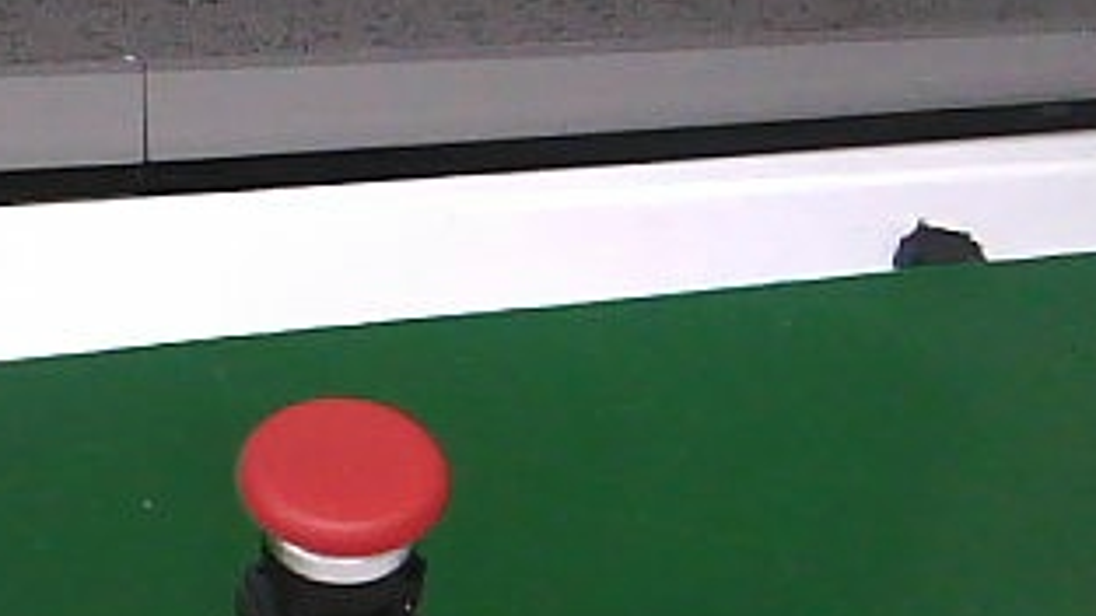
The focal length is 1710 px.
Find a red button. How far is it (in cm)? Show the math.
Position in the image: (341, 477)
Endpoints: (239, 477), (446, 477)
Span in the image = 446 - 239 = 207 px
True span ≈ 3.7 cm
Distance from the camera = focal length * true span / span in the image = 1710 * 3.7 / 207 = 30.6 cm
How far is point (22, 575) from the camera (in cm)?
37.8
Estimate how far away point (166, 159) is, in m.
0.598
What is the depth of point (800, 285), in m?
0.474
